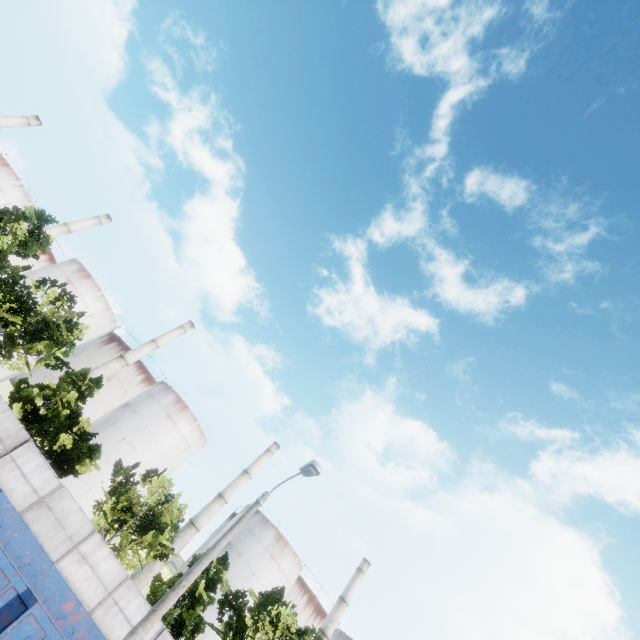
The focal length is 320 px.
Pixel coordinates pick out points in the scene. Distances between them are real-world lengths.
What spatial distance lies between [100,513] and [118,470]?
9.04ft

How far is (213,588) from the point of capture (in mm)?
21531

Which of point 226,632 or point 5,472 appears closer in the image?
point 5,472

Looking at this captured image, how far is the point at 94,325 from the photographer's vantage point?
164 ft

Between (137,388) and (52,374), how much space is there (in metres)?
18.4

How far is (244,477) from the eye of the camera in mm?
49531

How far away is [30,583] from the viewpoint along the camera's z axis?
1297 centimetres

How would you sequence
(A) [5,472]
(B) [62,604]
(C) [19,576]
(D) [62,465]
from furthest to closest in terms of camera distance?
1. (D) [62,465]
2. (A) [5,472]
3. (B) [62,604]
4. (C) [19,576]

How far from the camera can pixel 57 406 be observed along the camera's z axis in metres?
23.8

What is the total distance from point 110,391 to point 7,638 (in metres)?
78.3

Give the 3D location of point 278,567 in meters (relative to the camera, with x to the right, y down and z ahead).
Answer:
(-5.88, 35.09, 45.38)

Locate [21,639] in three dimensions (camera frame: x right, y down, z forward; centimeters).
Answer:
(-903, 966, 968)

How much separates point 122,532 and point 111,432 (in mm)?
28941

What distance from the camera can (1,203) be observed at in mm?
49188

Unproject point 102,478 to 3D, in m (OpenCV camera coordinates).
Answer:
(-27.34, 19.92, 40.22)

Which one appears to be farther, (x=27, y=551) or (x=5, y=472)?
(x=5, y=472)

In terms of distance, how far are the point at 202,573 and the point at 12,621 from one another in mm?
14869

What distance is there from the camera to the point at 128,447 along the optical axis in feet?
140

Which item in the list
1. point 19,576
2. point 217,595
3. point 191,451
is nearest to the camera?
point 19,576

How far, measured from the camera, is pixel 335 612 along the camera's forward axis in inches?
1860

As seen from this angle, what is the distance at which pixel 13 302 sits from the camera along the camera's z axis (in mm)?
19219

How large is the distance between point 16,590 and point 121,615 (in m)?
8.34

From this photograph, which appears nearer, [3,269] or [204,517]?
[3,269]
